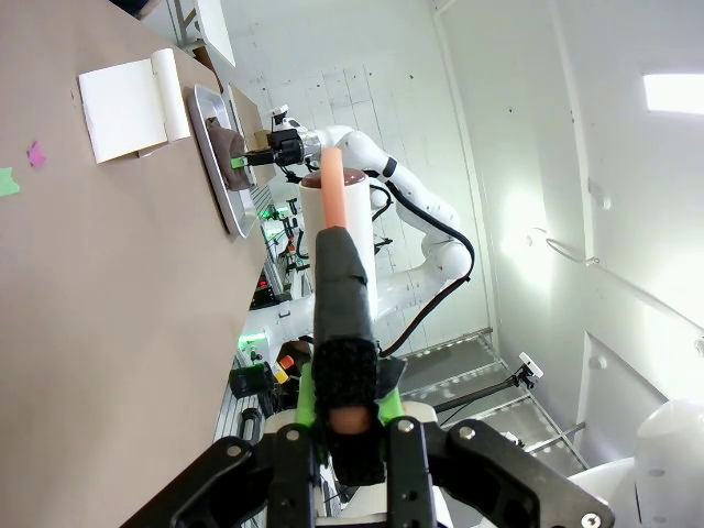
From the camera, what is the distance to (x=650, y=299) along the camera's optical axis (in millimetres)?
1891

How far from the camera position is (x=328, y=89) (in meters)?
3.79

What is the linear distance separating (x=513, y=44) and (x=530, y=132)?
736mm

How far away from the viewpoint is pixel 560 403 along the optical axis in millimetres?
3279

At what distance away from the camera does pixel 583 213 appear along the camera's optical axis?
93.41 inches

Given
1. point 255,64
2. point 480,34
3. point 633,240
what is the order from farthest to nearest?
1. point 255,64
2. point 480,34
3. point 633,240

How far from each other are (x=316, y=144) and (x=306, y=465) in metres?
0.91

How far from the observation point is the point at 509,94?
292.1 centimetres

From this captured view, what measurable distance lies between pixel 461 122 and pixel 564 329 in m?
2.46

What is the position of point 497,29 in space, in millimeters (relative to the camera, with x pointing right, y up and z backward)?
(1151, 2121, -2700)

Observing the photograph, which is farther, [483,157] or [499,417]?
[483,157]

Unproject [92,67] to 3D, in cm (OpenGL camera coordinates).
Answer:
(-30.6, 24.8, -33.5)

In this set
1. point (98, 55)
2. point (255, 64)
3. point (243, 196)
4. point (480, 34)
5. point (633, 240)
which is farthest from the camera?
point (255, 64)

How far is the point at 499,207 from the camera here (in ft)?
12.53

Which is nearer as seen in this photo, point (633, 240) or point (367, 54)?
point (633, 240)

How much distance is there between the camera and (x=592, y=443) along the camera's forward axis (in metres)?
2.78

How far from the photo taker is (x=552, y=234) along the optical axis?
290.6cm

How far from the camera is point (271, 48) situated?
3571 millimetres

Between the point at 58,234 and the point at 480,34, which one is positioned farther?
the point at 480,34

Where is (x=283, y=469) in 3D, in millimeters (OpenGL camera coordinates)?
(-19, -47, -93)

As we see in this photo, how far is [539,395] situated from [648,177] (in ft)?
8.82

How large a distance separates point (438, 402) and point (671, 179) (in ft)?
10.26

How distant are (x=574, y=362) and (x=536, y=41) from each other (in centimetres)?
252.4
